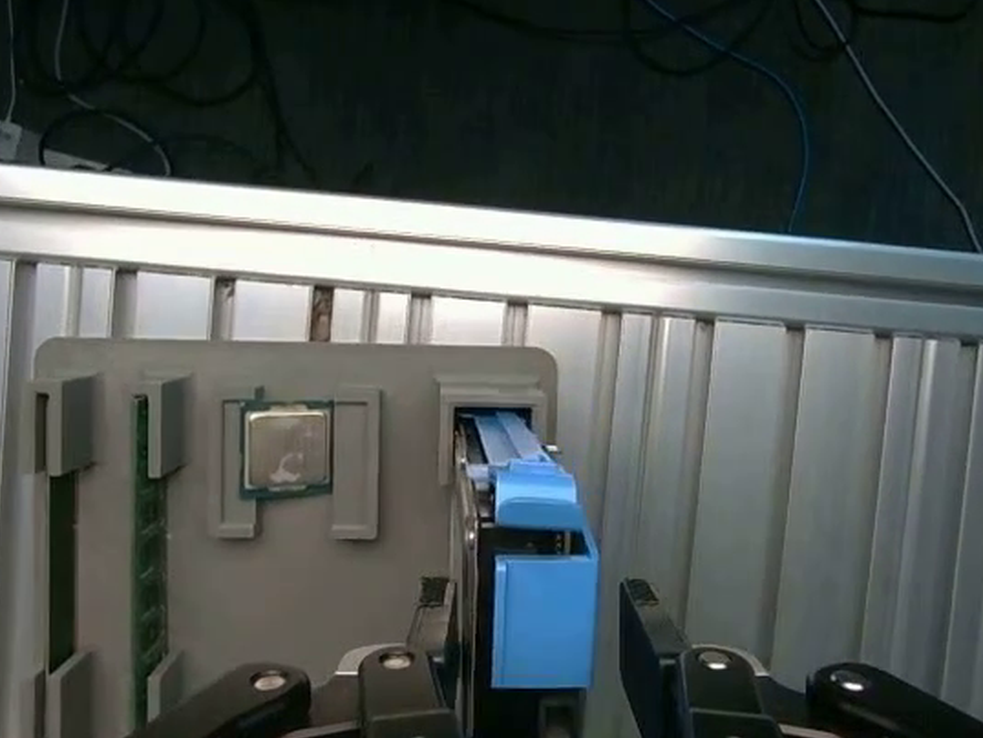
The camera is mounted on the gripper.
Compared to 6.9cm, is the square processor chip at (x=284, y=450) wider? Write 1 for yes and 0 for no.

0

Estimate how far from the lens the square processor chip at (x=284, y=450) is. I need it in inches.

10.9in

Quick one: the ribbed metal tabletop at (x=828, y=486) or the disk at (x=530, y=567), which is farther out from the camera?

the ribbed metal tabletop

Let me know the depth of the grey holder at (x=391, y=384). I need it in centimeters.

28.5cm

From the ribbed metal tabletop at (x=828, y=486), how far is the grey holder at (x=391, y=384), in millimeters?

188mm

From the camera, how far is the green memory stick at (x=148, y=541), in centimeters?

26.6cm

